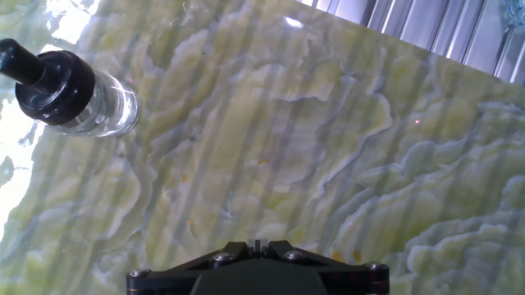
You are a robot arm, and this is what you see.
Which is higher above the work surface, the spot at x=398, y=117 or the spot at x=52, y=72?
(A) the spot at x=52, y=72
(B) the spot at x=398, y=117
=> A
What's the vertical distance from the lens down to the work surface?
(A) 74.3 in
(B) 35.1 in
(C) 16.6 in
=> C
